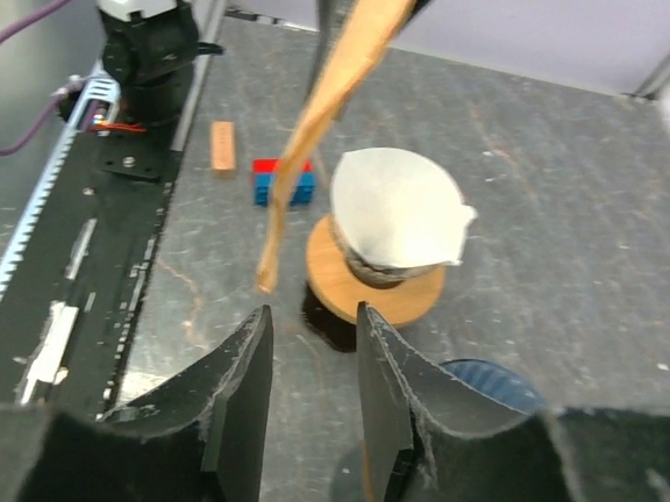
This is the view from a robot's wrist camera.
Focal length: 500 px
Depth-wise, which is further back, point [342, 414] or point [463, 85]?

point [463, 85]

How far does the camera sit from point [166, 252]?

50 centimetres

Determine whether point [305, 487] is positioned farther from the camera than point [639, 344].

no

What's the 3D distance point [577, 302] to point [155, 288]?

46 centimetres

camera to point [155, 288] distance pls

47 centimetres

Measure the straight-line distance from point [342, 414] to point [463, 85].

52 centimetres

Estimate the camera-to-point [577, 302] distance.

58 centimetres

